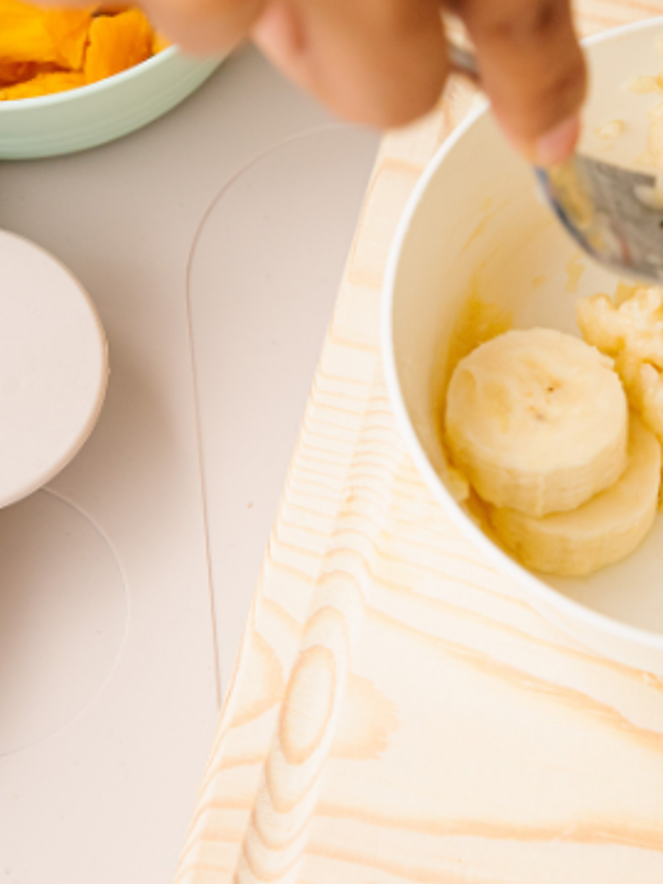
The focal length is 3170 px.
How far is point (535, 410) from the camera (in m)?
0.54
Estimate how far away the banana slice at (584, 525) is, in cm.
54.5
